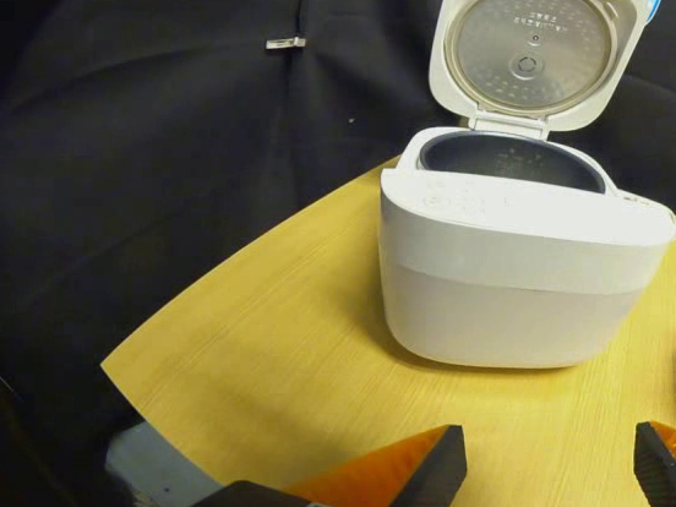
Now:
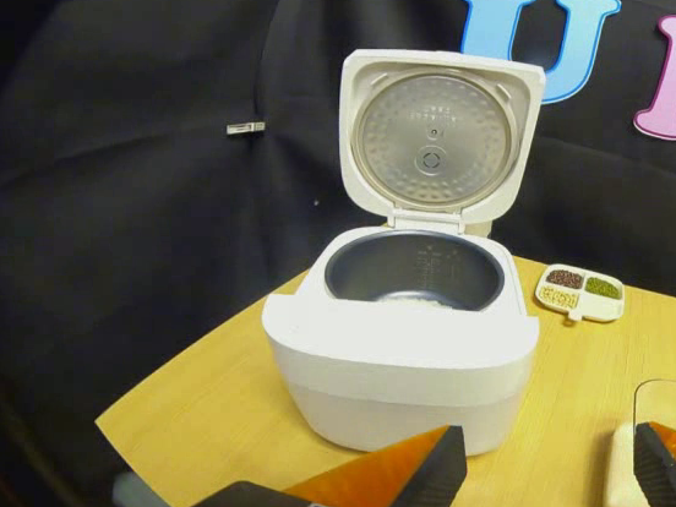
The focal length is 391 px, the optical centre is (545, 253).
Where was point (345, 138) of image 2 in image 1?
[440, 38]
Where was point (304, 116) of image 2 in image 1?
[349, 34]
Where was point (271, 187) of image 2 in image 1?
[306, 105]
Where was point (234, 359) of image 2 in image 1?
[284, 268]
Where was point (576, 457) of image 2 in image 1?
[660, 372]
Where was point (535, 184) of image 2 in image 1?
hidden
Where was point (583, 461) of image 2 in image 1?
[668, 376]
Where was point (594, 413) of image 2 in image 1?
[668, 329]
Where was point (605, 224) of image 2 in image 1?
[656, 157]
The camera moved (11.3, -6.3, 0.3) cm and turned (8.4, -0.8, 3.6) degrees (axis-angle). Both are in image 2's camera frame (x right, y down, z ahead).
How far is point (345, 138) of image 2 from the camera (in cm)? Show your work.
Match in image 1: (440, 38)
Lens distortion: too large to triangulate
Depth by eye ≈ 42.0 cm
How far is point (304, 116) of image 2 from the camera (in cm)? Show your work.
Match in image 1: (349, 34)
Lens distortion: too large to triangulate
Depth by eye ≈ 76.9 cm
